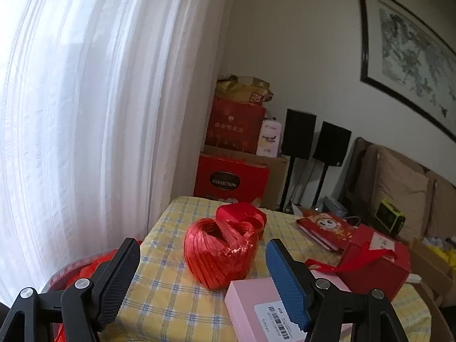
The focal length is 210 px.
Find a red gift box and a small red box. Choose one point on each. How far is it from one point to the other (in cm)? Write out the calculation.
Red gift box: pixel (234, 124), depth ~ 86.2 cm
Small red box: pixel (223, 180), depth ~ 83.4 cm
Difference across the image ~ 24.3 cm
Depth difference = 86.2 - 83.4 = 2.8 cm
Straight-line distance = sqrt(difference across the image**2 + depth difference**2) = sqrt(24.3**2 + 2.8**2) = 24.5 cm
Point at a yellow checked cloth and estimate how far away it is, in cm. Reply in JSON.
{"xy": [167, 311], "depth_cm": 22.3}
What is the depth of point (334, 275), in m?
0.247
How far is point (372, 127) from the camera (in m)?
1.004
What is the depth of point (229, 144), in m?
0.889
